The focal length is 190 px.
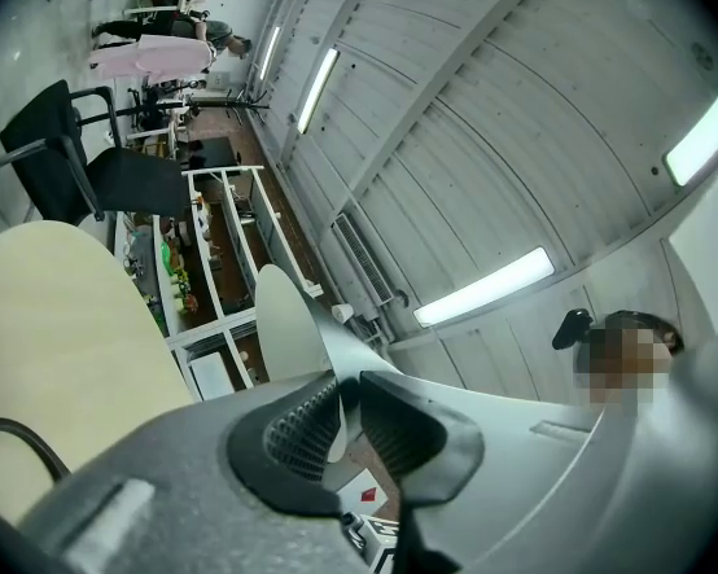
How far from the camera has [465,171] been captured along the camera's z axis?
1.39m

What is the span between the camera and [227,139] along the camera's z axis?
8.067ft

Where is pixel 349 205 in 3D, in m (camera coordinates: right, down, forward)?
(-0.115, -1.036, 2.357)

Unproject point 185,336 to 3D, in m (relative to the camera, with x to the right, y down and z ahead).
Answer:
(-1.283, 0.389, 1.142)

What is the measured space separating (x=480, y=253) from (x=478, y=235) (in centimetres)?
15.5

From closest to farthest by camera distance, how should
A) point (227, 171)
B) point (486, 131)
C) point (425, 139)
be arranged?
point (486, 131)
point (425, 139)
point (227, 171)

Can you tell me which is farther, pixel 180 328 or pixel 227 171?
pixel 227 171

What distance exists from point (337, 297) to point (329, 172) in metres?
1.83

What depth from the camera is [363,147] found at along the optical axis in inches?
80.11

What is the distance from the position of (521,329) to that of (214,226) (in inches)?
142.17

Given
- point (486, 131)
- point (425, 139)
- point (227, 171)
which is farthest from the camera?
point (227, 171)

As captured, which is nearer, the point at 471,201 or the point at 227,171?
the point at 471,201

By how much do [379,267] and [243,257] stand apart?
1.60 m

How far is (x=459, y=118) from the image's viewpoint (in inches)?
48.71

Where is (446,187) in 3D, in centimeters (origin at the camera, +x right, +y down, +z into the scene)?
(79.3, -88.1, 156.3)

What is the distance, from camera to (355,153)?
7.035 ft

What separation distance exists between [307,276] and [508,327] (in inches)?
92.18

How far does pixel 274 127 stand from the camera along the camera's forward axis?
10.480 feet

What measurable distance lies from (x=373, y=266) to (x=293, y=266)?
895mm

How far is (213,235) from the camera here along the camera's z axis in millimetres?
2121

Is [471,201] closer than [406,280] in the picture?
Yes

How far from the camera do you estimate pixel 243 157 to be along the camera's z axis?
2904 mm

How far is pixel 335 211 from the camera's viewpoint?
244.9cm
